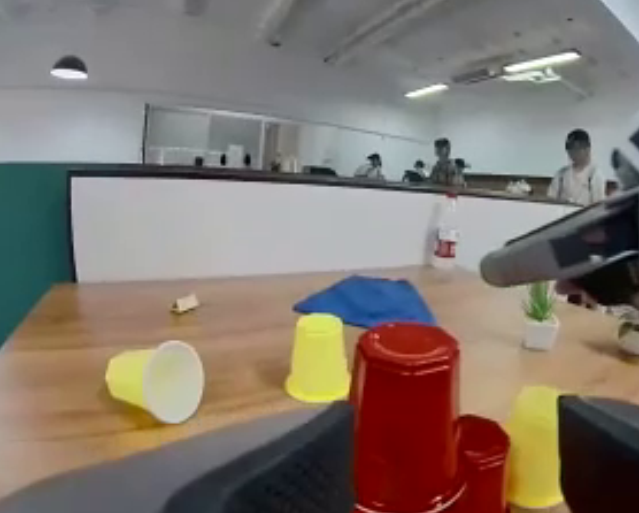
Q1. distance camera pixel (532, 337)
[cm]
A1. 43.8 centimetres

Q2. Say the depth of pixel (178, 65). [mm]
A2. 4868 millimetres

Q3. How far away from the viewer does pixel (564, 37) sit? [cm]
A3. 306.2 centimetres

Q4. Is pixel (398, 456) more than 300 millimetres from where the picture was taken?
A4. nope

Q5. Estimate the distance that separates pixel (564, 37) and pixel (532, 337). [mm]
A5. 4645 millimetres

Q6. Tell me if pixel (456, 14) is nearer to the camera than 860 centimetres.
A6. yep

